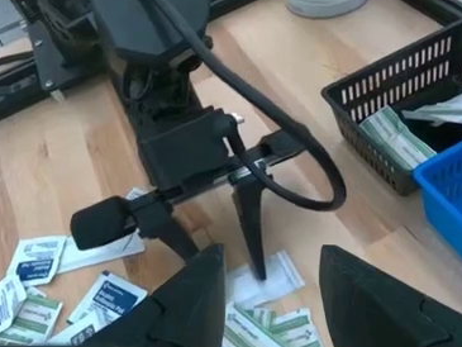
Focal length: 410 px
If the camera pans right, will the black bin seen at column 460, row 57 drift toward the middle of the frame? -> Yes.
Panning which way, left or right, would be sensible if you want the black bin seen at column 460, row 57 centred in the shot? -> Right.
